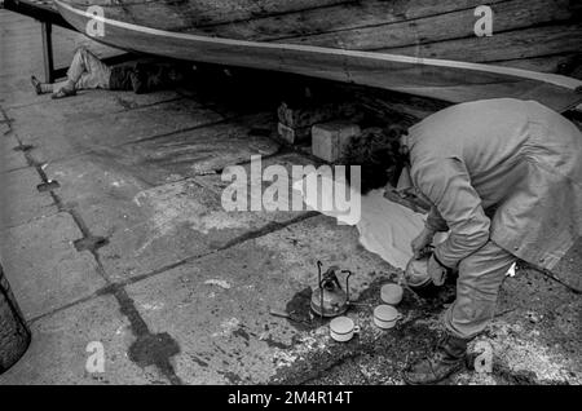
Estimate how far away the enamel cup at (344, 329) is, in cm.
282.6
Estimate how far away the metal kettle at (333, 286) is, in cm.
300.8
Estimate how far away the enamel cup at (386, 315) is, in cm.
290.4
